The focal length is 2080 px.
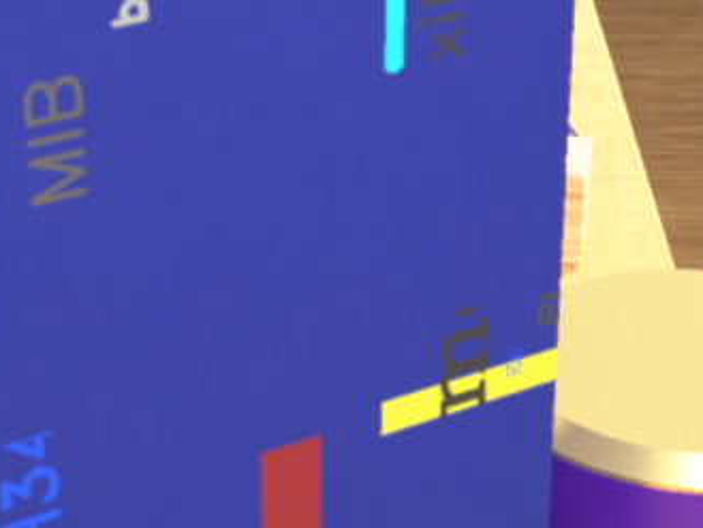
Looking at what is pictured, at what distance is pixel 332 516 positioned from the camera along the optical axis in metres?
0.281

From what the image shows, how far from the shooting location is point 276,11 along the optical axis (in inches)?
9.61

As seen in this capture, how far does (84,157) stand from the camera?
23.8 centimetres

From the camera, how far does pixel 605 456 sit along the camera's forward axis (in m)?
0.346

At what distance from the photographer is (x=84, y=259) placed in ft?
0.799

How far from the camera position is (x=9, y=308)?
0.241m

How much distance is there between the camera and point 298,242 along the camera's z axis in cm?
25.9
